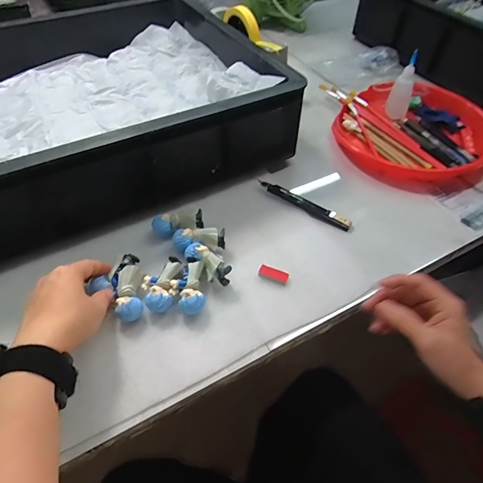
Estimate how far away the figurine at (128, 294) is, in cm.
39.8
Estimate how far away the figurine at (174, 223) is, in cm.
45.9
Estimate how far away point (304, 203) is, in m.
0.502
